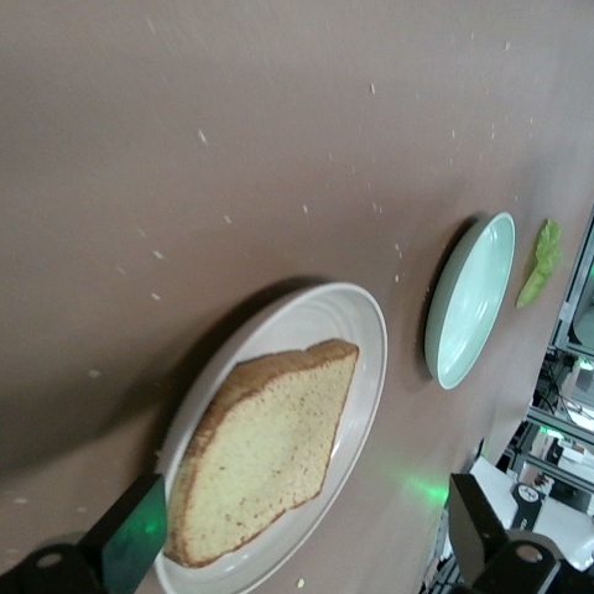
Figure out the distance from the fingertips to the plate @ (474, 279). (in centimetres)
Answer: 42.6 cm
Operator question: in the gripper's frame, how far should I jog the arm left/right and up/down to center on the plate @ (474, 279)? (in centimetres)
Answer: 16.4 cm to the right / 5.5 cm up
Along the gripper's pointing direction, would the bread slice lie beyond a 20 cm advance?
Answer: no
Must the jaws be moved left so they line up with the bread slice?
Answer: yes
